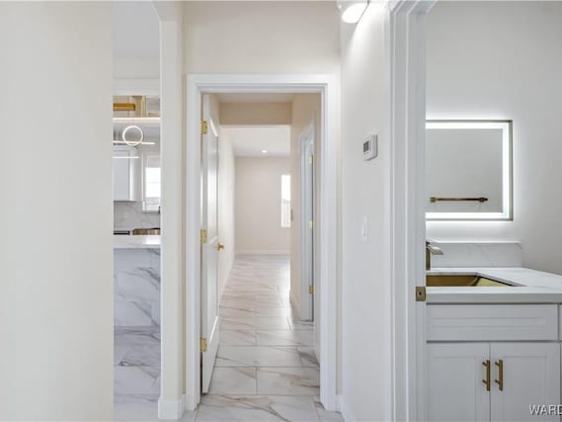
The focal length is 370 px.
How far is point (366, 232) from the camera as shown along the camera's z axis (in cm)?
181

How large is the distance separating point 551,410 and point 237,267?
648 cm

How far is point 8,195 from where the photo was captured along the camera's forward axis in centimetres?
65

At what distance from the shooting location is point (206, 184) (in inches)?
98.2

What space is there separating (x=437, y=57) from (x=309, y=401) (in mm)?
2327

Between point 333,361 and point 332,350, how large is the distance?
71mm

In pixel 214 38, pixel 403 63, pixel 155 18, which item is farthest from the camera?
pixel 155 18

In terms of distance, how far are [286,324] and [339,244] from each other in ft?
6.38

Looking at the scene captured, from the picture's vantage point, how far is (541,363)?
1604 mm

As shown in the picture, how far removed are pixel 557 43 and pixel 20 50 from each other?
9.32 feet

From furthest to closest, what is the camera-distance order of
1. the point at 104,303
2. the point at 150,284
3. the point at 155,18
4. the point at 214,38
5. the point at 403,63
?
the point at 150,284
the point at 155,18
the point at 214,38
the point at 403,63
the point at 104,303

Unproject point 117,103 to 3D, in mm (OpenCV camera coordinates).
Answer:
(-2057, -1348, 4609)

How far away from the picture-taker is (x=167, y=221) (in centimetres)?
216

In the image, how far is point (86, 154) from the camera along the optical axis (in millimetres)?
957

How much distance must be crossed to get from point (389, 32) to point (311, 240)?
283 centimetres

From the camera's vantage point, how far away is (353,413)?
2.07 meters

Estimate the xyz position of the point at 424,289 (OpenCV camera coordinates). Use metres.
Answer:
(0.55, 0.30, 1.46)

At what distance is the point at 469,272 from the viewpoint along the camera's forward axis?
2168 mm

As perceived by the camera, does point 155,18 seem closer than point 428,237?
No

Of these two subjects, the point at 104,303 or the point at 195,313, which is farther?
the point at 195,313

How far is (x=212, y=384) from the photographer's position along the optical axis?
2606 mm

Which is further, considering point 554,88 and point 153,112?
point 153,112

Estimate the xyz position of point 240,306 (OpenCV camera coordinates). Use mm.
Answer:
(-513, 1208, 4684)
